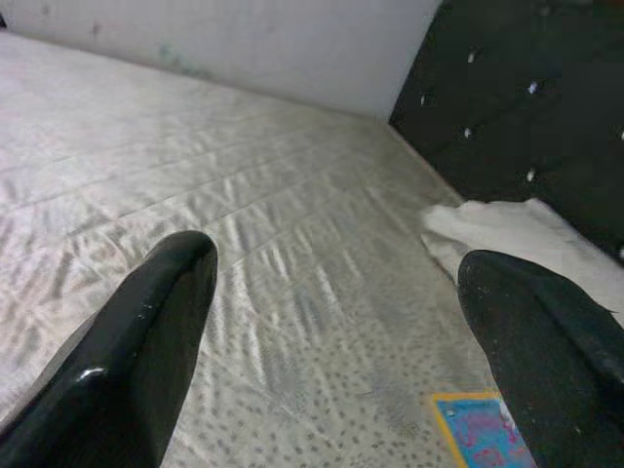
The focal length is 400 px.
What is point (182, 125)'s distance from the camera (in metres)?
0.941

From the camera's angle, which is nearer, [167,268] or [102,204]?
[167,268]

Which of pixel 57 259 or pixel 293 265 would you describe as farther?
pixel 293 265

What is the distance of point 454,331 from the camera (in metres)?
0.681

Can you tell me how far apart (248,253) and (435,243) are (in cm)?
39.7

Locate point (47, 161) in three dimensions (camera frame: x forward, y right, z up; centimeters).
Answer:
(67.1, -45.9, 12.7)

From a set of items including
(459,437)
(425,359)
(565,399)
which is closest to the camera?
(565,399)

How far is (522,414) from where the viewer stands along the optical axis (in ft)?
0.252

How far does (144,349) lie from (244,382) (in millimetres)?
434

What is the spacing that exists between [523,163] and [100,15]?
1.199 meters

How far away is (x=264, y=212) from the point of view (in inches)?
30.14

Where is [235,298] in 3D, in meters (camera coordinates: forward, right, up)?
(0.563, -0.114, -0.091)

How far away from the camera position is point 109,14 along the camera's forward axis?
42.83 inches

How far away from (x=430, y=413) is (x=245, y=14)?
1174 mm

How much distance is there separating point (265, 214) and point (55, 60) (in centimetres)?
72.4

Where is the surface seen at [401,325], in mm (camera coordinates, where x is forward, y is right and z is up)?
(640, 139, -146)

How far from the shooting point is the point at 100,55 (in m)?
1.118

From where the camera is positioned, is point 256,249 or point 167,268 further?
point 256,249

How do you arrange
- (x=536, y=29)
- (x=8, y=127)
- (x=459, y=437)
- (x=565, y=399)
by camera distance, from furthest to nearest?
(x=536, y=29) → (x=8, y=127) → (x=459, y=437) → (x=565, y=399)

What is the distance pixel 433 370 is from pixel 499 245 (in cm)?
28.7

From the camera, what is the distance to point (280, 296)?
0.596m

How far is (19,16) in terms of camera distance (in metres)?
1.038

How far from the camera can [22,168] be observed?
0.639 meters
